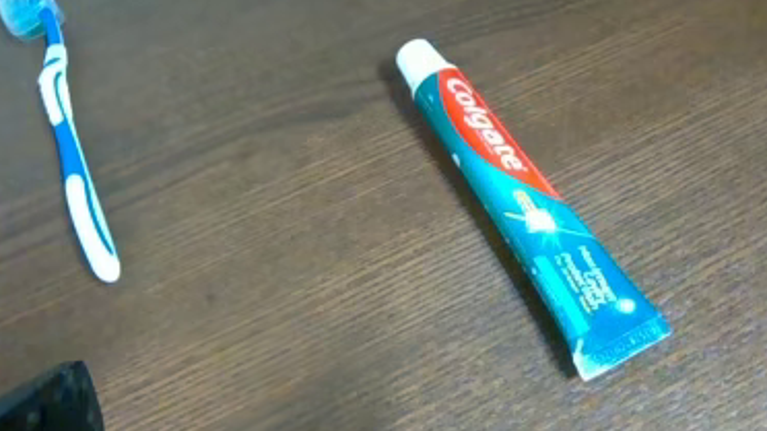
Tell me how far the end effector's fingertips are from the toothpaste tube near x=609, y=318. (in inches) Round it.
About 5 inches.
